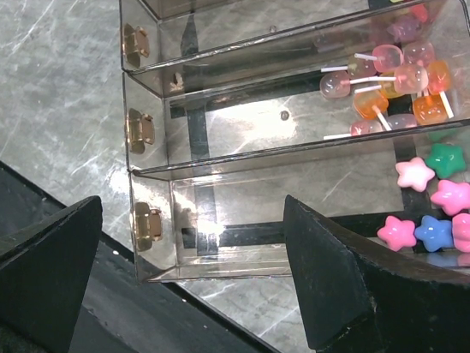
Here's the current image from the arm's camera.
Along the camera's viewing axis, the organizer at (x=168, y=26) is 330 millimetres out.
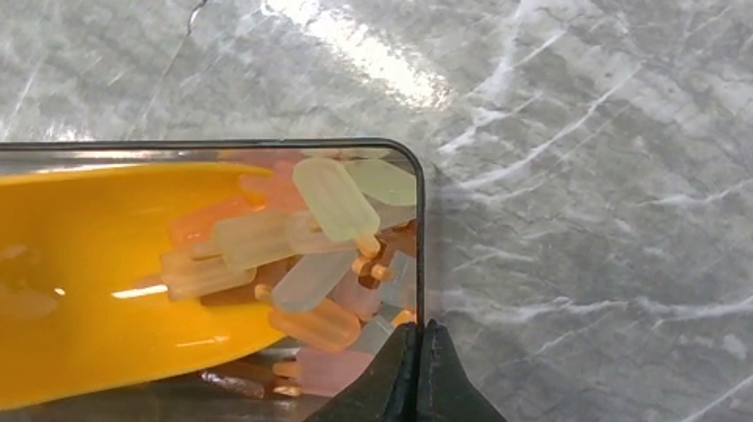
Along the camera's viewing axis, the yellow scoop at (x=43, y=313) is 177 millimetres out.
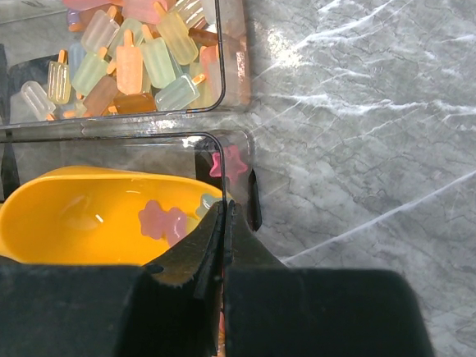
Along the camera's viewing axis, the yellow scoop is 179 millimetres out.
